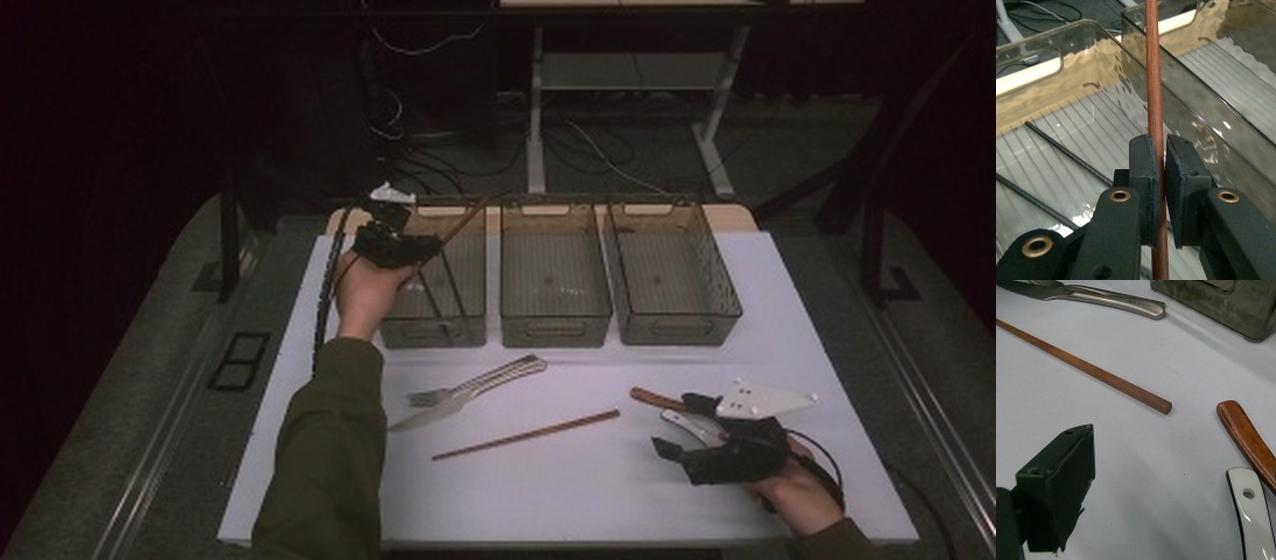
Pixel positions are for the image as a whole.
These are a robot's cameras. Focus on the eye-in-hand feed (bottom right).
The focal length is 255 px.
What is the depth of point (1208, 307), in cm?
23.4
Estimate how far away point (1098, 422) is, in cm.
17.0
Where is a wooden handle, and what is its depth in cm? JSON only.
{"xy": [1249, 438], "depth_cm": 15.2}
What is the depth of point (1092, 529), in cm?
12.7
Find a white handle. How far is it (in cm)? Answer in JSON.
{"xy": [1253, 512], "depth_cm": 11.8}
